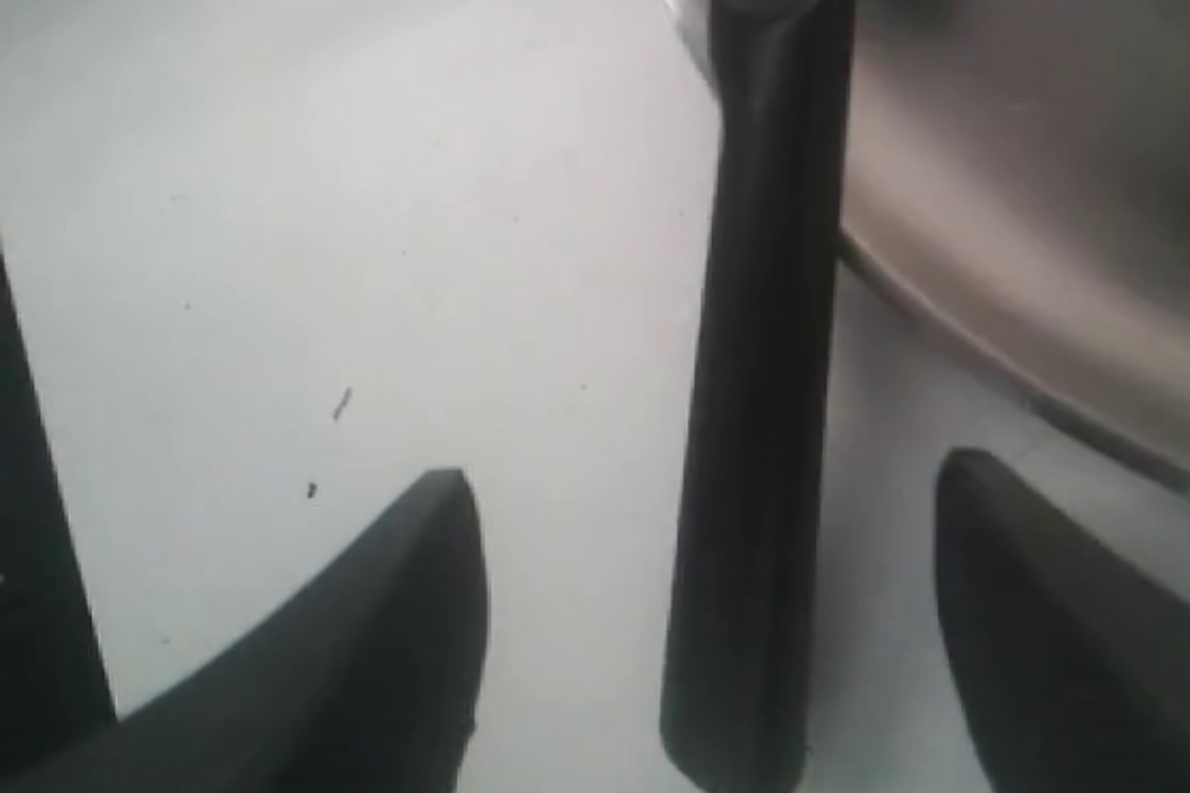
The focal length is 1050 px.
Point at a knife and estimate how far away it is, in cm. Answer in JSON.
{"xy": [780, 24], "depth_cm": 12.6}
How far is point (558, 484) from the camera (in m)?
0.177
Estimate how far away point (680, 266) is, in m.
0.167
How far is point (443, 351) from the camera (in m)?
0.187
